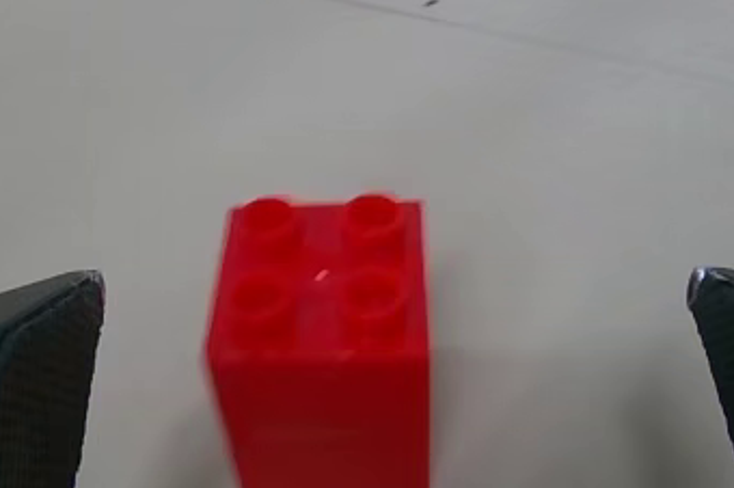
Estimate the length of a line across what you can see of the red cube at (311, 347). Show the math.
True size: about 2.8 cm
Edges: (205, 350), (428, 345)
Size in pixels = sqrt((428 - 205)^2 + (350 - 345)^2) = 223 px
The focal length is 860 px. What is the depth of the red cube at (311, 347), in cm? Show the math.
Depth = focal length * true size / size in pixels = 860 * 2.8 / 223 = 10.8 cm
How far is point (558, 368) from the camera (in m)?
0.138
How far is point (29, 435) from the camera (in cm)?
7.6
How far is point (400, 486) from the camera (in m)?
0.126
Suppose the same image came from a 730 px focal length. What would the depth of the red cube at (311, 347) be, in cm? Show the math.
Depth = focal length * true size / size in pixels = 730 * 2.8 / 223 = 9.2 cm
